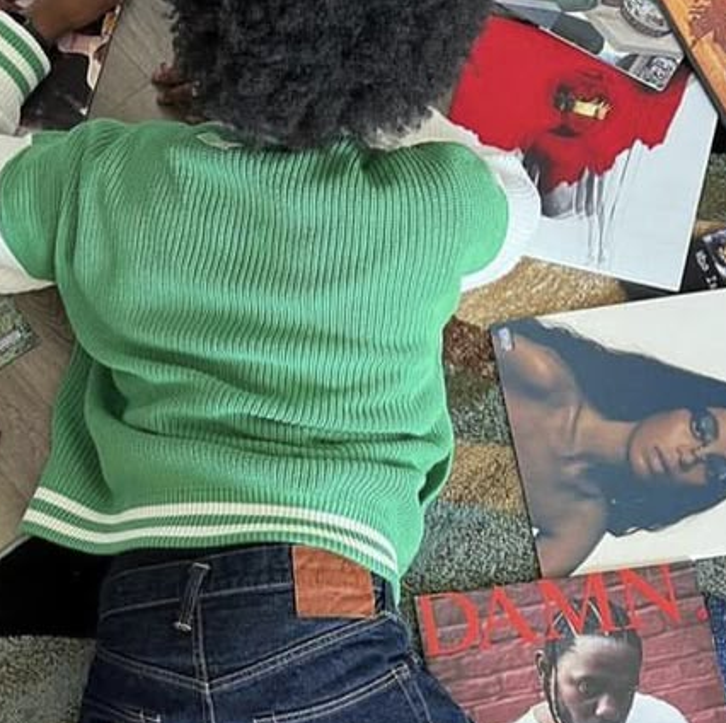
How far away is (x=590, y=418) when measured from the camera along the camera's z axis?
1011mm

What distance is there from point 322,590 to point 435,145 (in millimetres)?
279

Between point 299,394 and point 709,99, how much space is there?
0.47m

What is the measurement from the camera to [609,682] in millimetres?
978

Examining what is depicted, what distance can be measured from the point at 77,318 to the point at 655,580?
1.51 feet

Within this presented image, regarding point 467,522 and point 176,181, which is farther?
point 467,522

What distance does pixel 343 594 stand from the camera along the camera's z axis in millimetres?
817

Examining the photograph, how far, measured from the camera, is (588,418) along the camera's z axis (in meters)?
1.01

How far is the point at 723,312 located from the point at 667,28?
23 cm

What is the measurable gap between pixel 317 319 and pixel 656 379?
356mm

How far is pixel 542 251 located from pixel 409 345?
26 centimetres

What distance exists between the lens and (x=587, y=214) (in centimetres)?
104

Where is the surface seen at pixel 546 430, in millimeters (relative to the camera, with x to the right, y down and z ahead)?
(136, 51, 1008)

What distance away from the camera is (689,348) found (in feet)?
3.37

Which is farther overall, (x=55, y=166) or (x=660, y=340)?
(x=660, y=340)

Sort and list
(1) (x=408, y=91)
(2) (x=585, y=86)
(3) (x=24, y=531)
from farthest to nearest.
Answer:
(2) (x=585, y=86) → (3) (x=24, y=531) → (1) (x=408, y=91)

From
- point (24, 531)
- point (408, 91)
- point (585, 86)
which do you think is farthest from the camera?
point (585, 86)

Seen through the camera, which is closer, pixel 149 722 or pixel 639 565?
pixel 149 722

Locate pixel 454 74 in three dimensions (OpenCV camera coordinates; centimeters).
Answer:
(5, -16, 76)

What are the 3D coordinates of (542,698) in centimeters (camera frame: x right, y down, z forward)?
(13, 24, 97)

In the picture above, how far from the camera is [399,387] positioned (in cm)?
81

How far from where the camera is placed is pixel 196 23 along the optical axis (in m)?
0.73

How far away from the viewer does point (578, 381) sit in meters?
1.02
